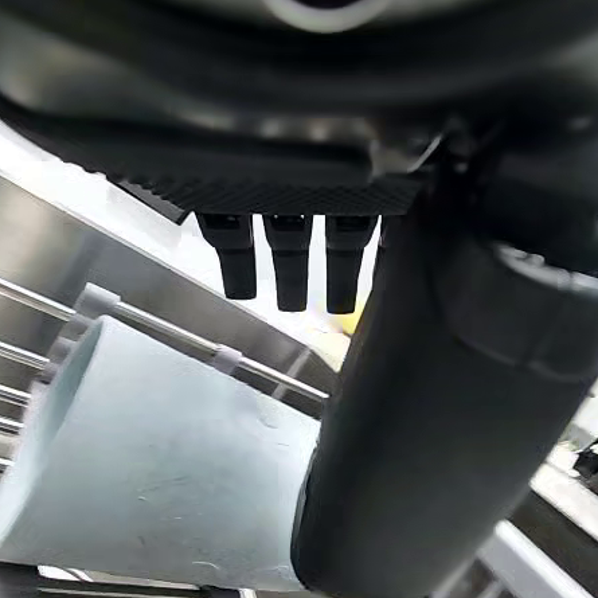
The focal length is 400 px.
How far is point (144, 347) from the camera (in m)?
0.130
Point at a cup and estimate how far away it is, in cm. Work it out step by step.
Location: (164, 487)
Endpoints: (140, 577), (167, 346)
Span in pixels = sqrt((167 - 140)^2 + (577 - 346)^2) = 233 px
True span ≈ 6.8 cm
Distance from the camera = focal length * true span / span in pixels = 400 * 6.8 / 233 = 11.7 cm
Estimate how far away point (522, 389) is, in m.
0.050
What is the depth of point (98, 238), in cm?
31.8
